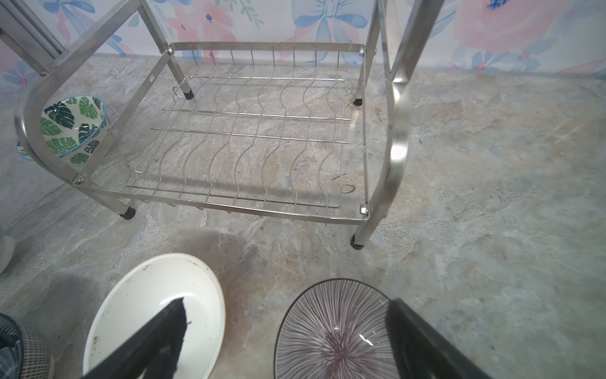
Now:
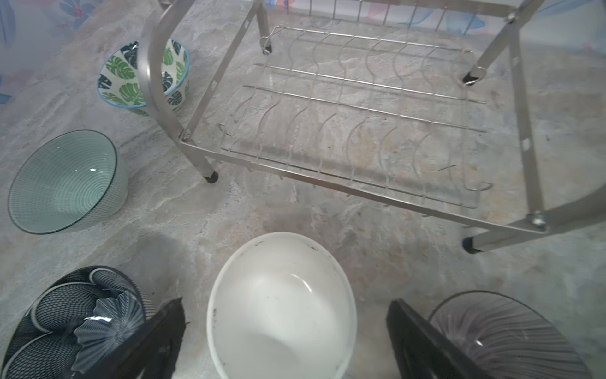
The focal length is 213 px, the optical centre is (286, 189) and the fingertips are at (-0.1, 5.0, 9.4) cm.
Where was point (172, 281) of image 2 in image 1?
[80, 320]
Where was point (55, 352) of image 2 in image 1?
out of view
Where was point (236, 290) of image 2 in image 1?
[124, 315]
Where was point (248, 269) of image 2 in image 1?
[138, 293]
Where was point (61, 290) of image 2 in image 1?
out of view
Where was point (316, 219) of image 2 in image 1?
[222, 239]
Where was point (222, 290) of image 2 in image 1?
[106, 318]
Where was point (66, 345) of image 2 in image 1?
out of view
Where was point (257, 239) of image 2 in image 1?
[144, 264]
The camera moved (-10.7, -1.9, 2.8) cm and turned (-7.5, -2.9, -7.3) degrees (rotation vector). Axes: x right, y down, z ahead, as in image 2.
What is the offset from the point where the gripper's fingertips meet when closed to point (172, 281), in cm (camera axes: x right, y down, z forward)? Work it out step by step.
Same point in image 1: (80, 320)
Lens distortion: small
With the camera's turn undone = (80, 320) rotated by (7.5, 2.9, 7.3) degrees = (99, 256)
Disparity in x = 99 − 172 = -73 px
Pixels from centre = 99 − 286 = -187 px
Depth = (focal length × move right − pixels from centre × move ahead) / disparity = (213 × (-10.7) − (-187) × 2.8) / (-73) = (-2279.1 − (-523.6)) / (-73) = -1755.5 / (-73) = 24.0 cm
Right of the camera ≈ -12.7 cm
Down from the camera ≈ 9.7 cm
Offset = (right, down, depth) − fingertips = (-12.7, 9.7, 24.0) − (-0.1, 5.0, 9.4) = (-12.6, 4.7, 14.6) cm
Is that point where the fingertips would close? no
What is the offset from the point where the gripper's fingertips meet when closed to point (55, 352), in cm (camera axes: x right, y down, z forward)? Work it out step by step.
Same point in image 1: out of view, so can't triangulate
Depth ≈ 18.7 cm
Right of the camera ≈ -20.5 cm
Down from the camera ≈ 13.5 cm
Offset = (right, down, depth) − fingertips = (-20.5, 13.5, 18.7) − (-0.1, 5.0, 9.4) = (-20.4, 8.5, 9.3) cm
Is that point where the fingertips would close? no
